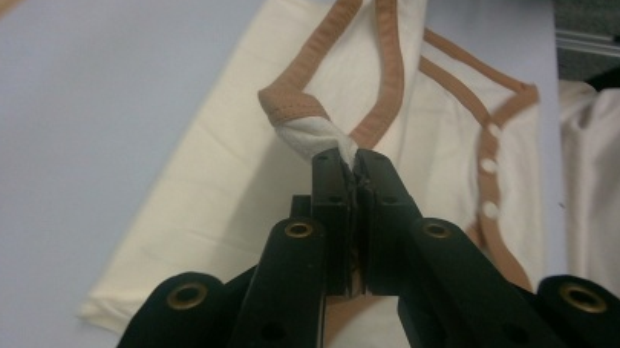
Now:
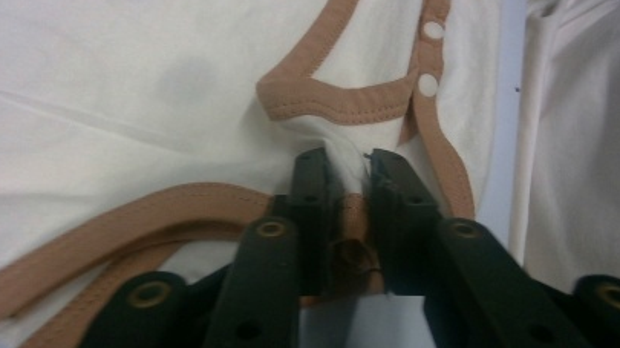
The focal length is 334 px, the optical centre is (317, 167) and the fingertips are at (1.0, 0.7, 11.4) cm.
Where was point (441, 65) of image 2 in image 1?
[498, 192]
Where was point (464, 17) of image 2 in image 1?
[510, 150]
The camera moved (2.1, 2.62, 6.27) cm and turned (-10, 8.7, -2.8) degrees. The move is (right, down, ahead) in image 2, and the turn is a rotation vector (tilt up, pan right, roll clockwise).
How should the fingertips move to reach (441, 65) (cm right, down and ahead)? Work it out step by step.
Match in image 1: (498, 192)
Lens distortion: small
Corrected for the turn = (498, 192) rotated by (10, -8.7, 2.8) degrees = (437, 141)
Shift in y = 141 - 65 = 76 px
Pixels from centre = 141 - 167 = -26 px
Depth = (focal length * move down - pixels from centre * move ahead) / shift = (334 * 2.62 - (-26) * 6.27) / 76 = (875.08 - (-163.02)) / 76 = 1038.1 / 76 = 13.7 cm
Right of the camera = (x - centre x) * depth / focal length = (441 - 317) * 13.7 / 334 = 5.1 cm
Down from the camera = (y - centre y) * depth / focal length = (65 - 167) * 13.7 / 334 = -4.2 cm
From the fingertips = (right, down, depth) - fingertips = (5.1, -4.2, 13.7) - (1.0, 0.7, 11.4) = (4.1, -4.9, 2.3) cm
Between the fingers? no
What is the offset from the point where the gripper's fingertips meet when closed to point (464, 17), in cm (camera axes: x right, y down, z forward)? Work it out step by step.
Match in image 1: (510, 150)
Lens distortion: small
Corrected for the turn = (510, 150) rotated by (10, -8.7, 2.8) degrees = (452, 102)
Shift in y = 102 - 17 = 85 px
Pixels from centre = 102 - 167 = -65 px
Depth = (focal length * move down - pixels from centre * move ahead) / shift = (334 * 2.62 - (-65) * 6.27) / 85 = (875.08 - (-407.55)) / 85 = 1282.63 / 85 = 15.1 cm
Right of the camera = (x - centre x) * depth / focal length = (464 - 317) * 15.1 / 334 = 6.6 cm
Down from the camera = (y - centre y) * depth / focal length = (17 - 167) * 15.1 / 334 = -6.8 cm
From the fingertips = (right, down, depth) - fingertips = (6.6, -6.8, 15.1) - (1.0, 0.7, 11.4) = (5.6, -7.5, 3.7) cm
Between the fingers? no
